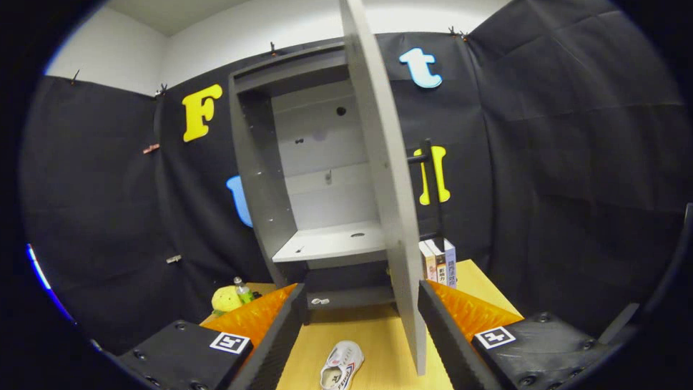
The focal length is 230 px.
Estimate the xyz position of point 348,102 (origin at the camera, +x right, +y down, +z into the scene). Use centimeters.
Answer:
(0.4, -38.0, 78.4)

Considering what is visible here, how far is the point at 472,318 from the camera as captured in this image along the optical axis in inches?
3.27

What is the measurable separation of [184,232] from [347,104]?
106.6 cm

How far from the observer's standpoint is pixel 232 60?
3.114 ft

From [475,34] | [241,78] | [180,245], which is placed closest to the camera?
[241,78]

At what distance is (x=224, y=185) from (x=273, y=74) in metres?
0.68

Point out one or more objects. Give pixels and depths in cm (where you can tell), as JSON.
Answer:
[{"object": "wooden table", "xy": [392, 378]}, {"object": "bare shelf", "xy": [335, 242], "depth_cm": 66.7}, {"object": "grey shoe cabinet", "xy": [270, 177], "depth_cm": 71.1}, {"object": "small green bottle", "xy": [243, 290], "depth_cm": 72.5}, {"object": "white shoe", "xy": [342, 368]}]

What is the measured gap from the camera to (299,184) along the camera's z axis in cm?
84.7

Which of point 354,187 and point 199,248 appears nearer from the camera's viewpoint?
point 354,187

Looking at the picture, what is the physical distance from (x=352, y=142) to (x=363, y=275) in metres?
0.54

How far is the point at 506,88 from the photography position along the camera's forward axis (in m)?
0.74

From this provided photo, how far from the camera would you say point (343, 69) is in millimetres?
561

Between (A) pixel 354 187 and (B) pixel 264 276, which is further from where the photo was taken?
(B) pixel 264 276

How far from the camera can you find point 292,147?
2.703 ft

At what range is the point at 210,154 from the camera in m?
0.97

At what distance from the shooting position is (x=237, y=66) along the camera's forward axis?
0.92 metres

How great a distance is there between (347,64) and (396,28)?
2.450 ft

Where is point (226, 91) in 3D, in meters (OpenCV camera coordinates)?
(-0.598, -0.568, 0.932)
